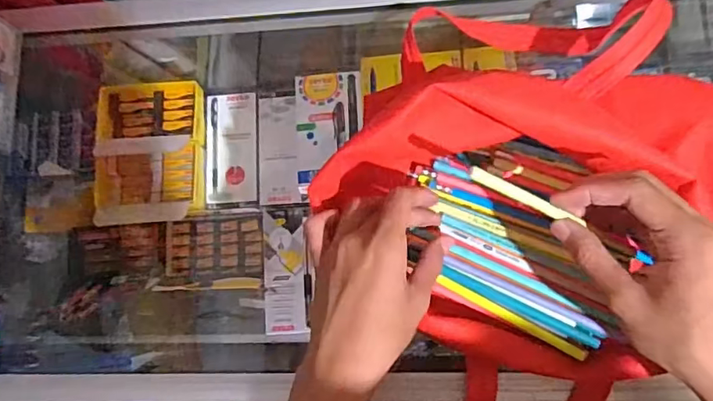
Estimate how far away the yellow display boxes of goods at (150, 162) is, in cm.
66.8
